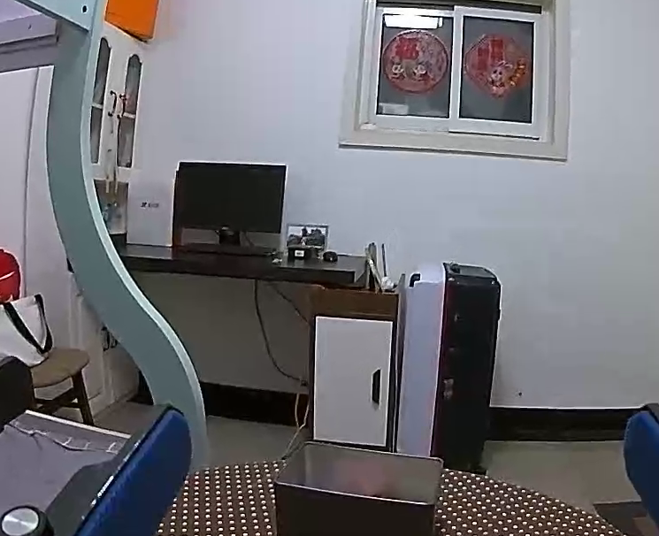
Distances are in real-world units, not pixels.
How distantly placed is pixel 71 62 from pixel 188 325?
176.6 centimetres

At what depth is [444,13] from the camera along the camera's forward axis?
7.719 ft

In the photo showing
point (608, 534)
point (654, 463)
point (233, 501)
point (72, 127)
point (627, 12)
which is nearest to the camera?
point (654, 463)

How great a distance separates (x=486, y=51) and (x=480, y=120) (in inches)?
13.32

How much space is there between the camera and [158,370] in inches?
39.39

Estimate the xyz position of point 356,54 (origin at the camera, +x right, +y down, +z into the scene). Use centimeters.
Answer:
(10.6, -96.2, 234.7)

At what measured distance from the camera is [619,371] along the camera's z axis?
2271 millimetres

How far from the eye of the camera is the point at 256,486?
56.6 cm

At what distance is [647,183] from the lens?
2.172 m

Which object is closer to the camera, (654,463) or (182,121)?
(654,463)

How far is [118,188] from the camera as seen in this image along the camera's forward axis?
239.7 cm

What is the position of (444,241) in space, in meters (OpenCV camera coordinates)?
(0.500, -0.118, 2.358)

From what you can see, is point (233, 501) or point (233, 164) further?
point (233, 164)

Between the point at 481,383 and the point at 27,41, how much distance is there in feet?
5.671

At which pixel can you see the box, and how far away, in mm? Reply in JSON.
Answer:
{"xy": [356, 501], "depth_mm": 432}

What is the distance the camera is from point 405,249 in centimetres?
238.6

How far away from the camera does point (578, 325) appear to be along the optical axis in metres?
2.290

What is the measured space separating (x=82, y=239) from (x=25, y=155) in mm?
1364
